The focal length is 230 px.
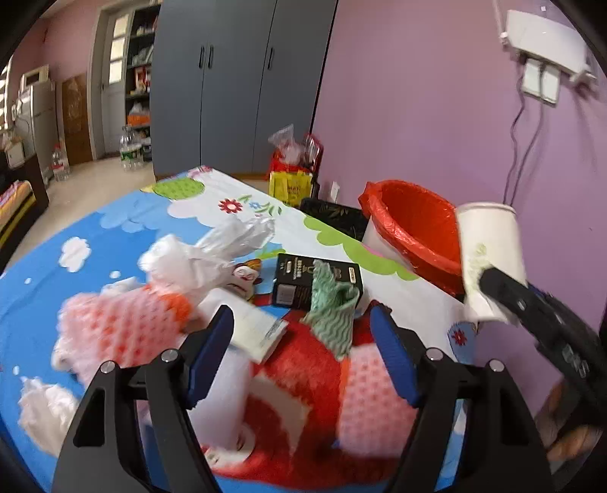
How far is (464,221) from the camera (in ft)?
0.47

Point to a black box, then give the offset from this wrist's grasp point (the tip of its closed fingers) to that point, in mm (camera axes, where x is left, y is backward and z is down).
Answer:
(304, 281), offset (-2, -76, -6)

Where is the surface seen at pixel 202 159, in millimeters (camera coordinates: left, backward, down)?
(753, -1556, -673)

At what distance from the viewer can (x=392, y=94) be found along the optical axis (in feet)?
2.13

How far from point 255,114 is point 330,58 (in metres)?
0.66

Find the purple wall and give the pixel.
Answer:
[417,95]

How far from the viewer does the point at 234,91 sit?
1271mm

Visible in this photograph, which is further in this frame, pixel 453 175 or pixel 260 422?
pixel 453 175

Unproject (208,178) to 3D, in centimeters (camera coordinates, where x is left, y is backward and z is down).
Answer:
(18.2, -41.3, -13.6)

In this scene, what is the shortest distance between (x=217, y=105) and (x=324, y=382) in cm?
169.2

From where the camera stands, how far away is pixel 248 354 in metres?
0.17

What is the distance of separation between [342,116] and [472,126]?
2.745ft

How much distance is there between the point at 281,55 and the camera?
1.16 metres

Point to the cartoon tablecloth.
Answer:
[87,224]

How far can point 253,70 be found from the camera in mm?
1199

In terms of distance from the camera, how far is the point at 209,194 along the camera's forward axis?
370 millimetres

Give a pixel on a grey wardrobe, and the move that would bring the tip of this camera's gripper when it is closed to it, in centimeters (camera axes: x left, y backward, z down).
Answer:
[235, 76], offset (44.6, -106.7, -118.8)

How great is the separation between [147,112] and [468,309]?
251.4 centimetres

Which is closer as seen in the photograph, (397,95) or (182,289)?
(182,289)

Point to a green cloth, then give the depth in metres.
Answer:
(334, 307), 0.172 metres

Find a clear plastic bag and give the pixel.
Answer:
(213, 250)

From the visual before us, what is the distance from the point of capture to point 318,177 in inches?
58.17

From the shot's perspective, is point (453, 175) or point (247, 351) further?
point (453, 175)
